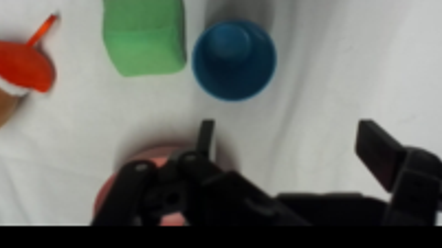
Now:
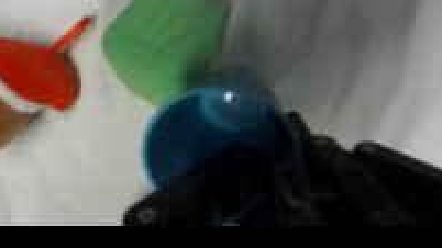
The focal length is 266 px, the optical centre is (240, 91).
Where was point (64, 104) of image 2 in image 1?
[45, 87]
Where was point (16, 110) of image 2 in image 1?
[9, 94]
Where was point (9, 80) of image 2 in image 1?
[1, 71]
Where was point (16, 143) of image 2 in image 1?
[8, 125]
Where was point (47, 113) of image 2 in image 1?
[32, 95]
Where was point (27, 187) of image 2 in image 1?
[23, 160]
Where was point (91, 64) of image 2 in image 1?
[62, 53]
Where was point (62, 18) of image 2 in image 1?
[31, 18]
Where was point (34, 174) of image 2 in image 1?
[27, 148]
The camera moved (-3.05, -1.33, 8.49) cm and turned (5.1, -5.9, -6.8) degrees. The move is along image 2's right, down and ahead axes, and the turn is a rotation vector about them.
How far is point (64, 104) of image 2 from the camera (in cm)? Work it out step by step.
Match in image 1: (45, 87)
Lens distortion: small
Without the rotation = (45, 87) rotated by (-5.1, 5.9, 6.8) degrees = (85, 90)
Shift in x = 85 − 64 = 21 px
Pixels from centre = 85 − 240 = -155 px
Depth = (focal length × move right − pixels from centre × move ahead) / shift = (266 × (-3.05) − (-155) × 8.49) / 21 = (-811.3 − (-1315.95)) / 21 = 504.65 / 21 = 24.0 cm
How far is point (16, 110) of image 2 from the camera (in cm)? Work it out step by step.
Match in image 1: (9, 94)
Lens distortion: small
Without the rotation = (9, 94) rotated by (-5.1, 5.9, 6.8) degrees = (53, 93)
Shift in x = 53 − 16 = 37 px
Pixels from centre = 53 − 240 = -187 px
Depth = (focal length × move right − pixels from centre × move ahead) / shift = (266 × (-3.05) − (-187) × 8.49) / 37 = (-811.3 − (-1587.63)) / 37 = 776.33 / 37 = 21.0 cm
